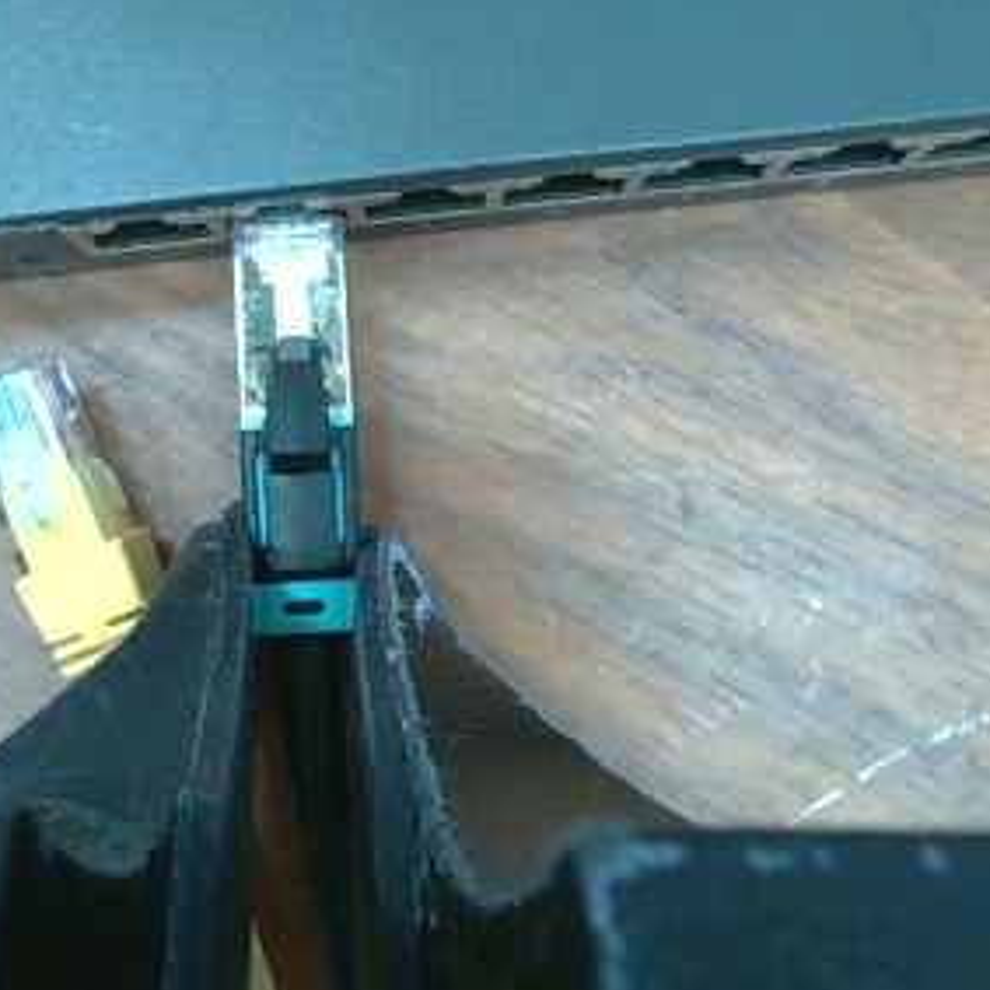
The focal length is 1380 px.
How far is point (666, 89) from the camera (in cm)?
13.2
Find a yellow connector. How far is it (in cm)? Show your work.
Location: (85, 547)
Endpoints: (10, 534), (116, 479)
Size in the image = sqrt((116 - 10)**2 + (534 - 479)**2) = 119 px
Actual size ~ 1.3 cm
Distance from the camera = focal length * actual size / size in the image = 1380 * 1.3 / 119 = 15.1 cm
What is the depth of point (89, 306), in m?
0.16
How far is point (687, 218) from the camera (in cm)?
15.5
